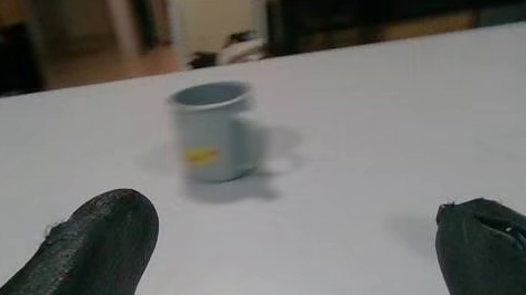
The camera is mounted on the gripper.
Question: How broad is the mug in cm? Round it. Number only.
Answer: 6

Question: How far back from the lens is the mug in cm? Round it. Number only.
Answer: 41

